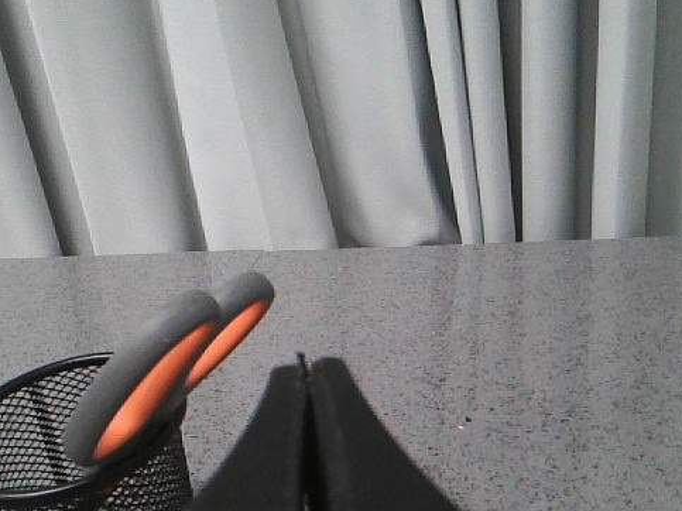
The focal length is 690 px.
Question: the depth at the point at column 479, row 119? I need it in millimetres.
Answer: 607 millimetres

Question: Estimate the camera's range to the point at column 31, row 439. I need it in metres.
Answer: 0.299 metres

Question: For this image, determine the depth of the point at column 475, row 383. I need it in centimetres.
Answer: 42.8 centimetres

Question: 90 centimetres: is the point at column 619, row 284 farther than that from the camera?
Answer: no

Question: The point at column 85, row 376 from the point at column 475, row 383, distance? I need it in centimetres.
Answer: 23.1 centimetres

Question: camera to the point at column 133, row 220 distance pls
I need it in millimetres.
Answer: 681 millimetres

